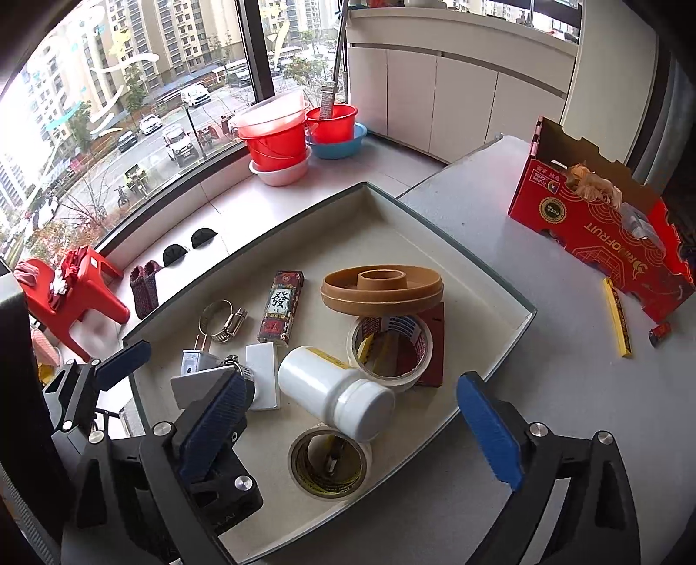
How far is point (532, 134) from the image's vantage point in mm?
728

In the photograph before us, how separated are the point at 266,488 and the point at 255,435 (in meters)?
0.041

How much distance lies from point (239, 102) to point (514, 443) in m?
1.609

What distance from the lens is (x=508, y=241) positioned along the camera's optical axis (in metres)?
0.256

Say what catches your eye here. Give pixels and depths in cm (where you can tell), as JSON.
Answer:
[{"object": "white bottle", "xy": [337, 391], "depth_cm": 12.7}, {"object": "yellow ruler", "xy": [617, 318]}, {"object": "red carton", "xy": [609, 244]}]

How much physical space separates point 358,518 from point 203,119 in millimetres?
1585

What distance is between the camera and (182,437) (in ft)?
0.204

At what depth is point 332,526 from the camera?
0.437 feet

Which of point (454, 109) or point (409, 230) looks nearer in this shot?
point (409, 230)

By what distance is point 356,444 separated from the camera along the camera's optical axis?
0.431ft

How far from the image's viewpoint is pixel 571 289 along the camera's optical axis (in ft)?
0.719

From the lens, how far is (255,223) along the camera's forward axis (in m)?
1.099

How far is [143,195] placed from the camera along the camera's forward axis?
1.027 m

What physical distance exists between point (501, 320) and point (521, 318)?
0.021 meters

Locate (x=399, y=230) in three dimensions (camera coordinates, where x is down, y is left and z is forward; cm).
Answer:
(-6.7, -4.8, 26.0)

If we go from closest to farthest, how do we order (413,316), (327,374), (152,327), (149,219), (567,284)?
(327,374) < (413,316) < (152,327) < (567,284) < (149,219)

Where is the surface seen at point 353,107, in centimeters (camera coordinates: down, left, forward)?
(-104.6, -1.2, 120.5)

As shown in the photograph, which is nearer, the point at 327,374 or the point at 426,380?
the point at 327,374
